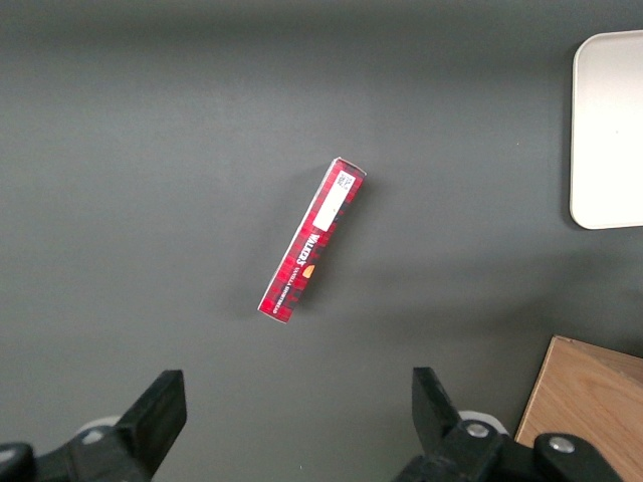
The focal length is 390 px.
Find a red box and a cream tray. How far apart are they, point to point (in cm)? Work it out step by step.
Red box: at (312, 241), depth ≈ 48.3 cm
Cream tray: at (607, 132), depth ≈ 54.9 cm
Gap across the image ≈ 44.4 cm
Depth gap = 54.9 - 48.3 = 6.6 cm
Distance = √(gap across the image² + depth gap²) = √(44.4² + 6.6²) = 44.9 cm
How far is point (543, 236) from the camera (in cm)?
57.0
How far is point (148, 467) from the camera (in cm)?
11.1
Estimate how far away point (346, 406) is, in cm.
60.4
